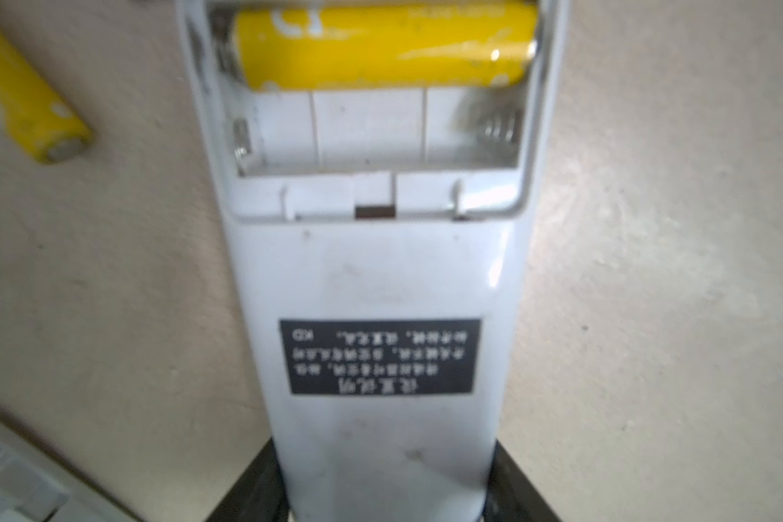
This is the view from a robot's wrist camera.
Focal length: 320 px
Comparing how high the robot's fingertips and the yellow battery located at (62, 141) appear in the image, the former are lower.
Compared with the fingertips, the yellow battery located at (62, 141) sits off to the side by 5.8 cm to the left.
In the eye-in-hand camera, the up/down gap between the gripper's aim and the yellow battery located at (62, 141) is 8.2 cm up.
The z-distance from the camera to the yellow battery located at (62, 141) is 5.7 cm.
